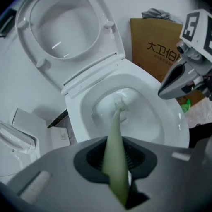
Prompt: Estimate how far the white toilet bowl at column 148, row 124 lies from the pale green toilet brush at column 115, row 136 in the physical scene.
Response: 257 millimeters

Prompt: For the log: distance between pixel column 80, row 86 and pixel column 80, row 109?
Response: 100 millimeters

Prompt: Kindly provide the distance between pixel column 92, row 54 and pixel column 83, row 95.
Response: 182 millimeters

Prompt: What's the camera depth reading for the pale green toilet brush at column 115, row 136?
Response: 91 millimeters

Prompt: Let me know the depth of pixel column 93, row 95.
Response: 287 millimeters

Prompt: Checking: how far is pixel column 107, row 84 from pixel column 99, row 108?
Response: 150 millimeters

Prompt: Can you tell if the white toilet bowl at column 148, row 124 is more than 400 millimeters away from the camera? Reply YES or NO.
Response: NO

